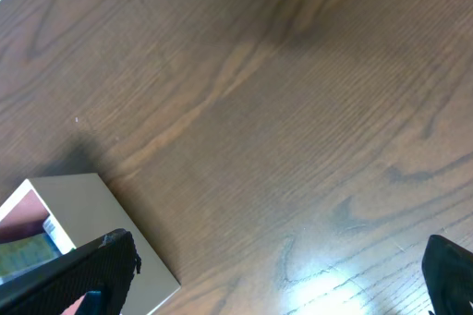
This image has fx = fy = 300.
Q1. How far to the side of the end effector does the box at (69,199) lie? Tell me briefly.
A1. About 231 millimeters left.

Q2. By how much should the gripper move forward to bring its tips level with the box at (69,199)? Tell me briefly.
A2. Something like 204 millimeters.

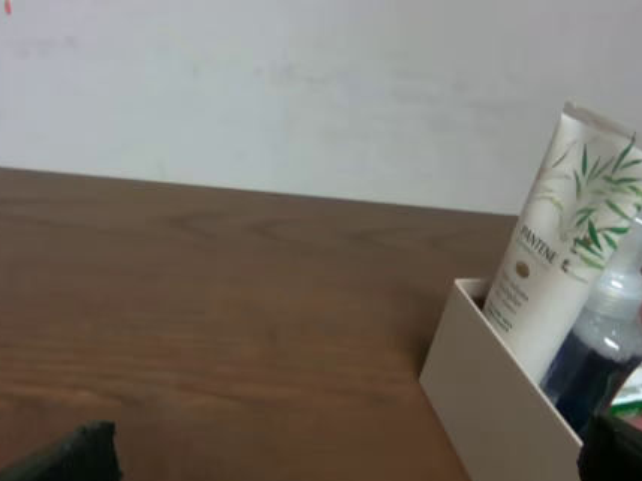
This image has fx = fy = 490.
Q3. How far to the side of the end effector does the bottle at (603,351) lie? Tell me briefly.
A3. About 151 millimeters right.

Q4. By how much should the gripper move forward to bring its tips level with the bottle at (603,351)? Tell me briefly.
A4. Something like 157 millimeters.

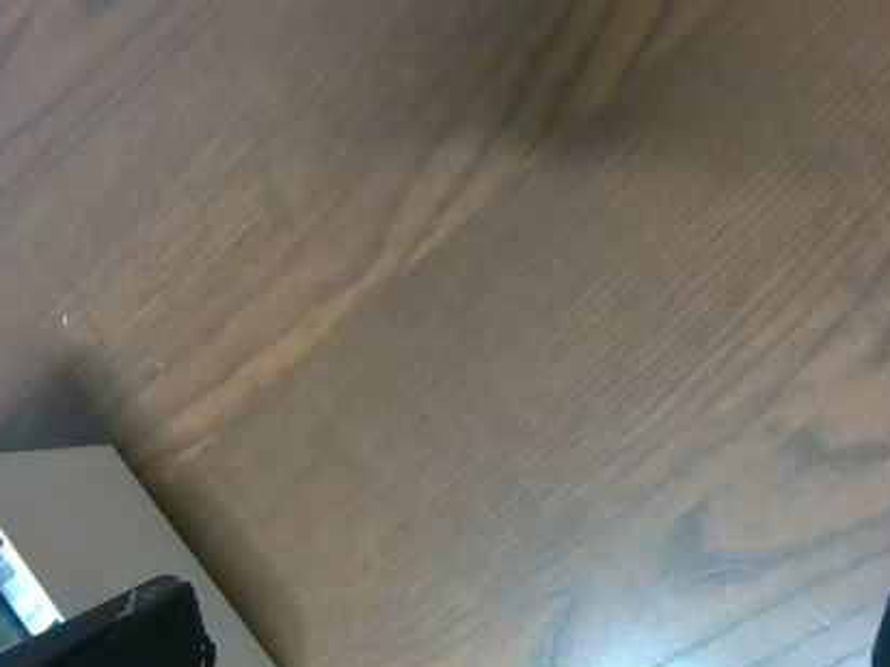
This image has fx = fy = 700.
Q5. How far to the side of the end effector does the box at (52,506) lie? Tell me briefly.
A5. About 230 millimeters left.

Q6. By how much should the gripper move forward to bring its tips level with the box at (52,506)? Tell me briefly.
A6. Something like 206 millimeters.

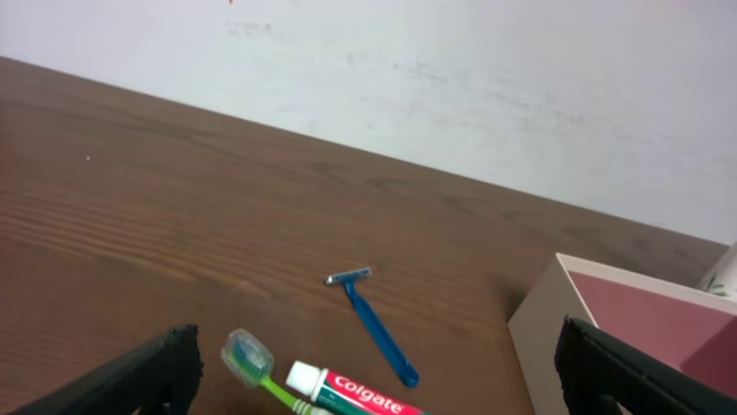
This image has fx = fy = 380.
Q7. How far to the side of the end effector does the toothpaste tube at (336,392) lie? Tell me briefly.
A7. About 22 millimeters left.

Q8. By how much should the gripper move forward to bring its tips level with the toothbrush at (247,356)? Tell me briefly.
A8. Something like 106 millimeters.

